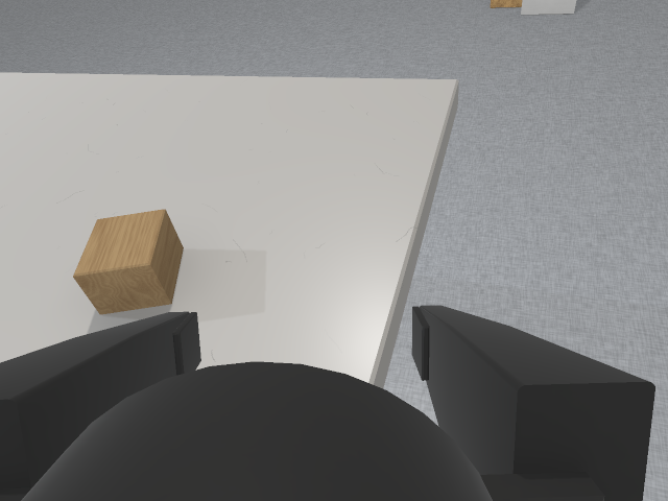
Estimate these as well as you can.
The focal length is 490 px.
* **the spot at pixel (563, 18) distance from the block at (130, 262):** 107.6 in.
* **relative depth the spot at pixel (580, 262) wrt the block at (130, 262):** 39.4 in.
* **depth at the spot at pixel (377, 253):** 11.6 in.
